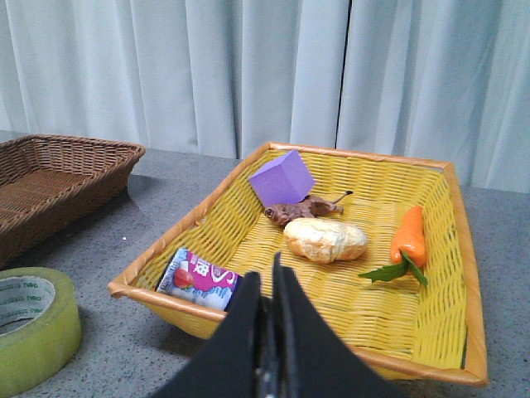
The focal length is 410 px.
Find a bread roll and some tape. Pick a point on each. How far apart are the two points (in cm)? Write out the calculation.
Bread roll: pixel (325, 240), depth ≈ 45.0 cm
Tape: pixel (46, 348), depth ≈ 33.1 cm
Gap across the image ≈ 25.3 cm
Depth gap = 45.0 - 33.1 = 11.9 cm
Distance = sqrt(gap across the image^2 + depth gap^2) = sqrt(25.3^2 + 11.9^2) = 28.0 cm
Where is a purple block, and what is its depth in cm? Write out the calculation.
Position in the image: (284, 180)
Edge pixels: (258, 196), (306, 168)
Size in pixels = sqrt((306 - 258)^2 + (196 - 168)^2) = 56 px
Real size ≈ 7.9 cm
Distance from the camera = focal length * real size / size in pixels = 410 * 7.9 / 56 = 57.8 cm
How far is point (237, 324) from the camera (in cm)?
8.4
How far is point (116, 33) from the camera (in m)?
0.799
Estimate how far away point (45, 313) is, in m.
0.338
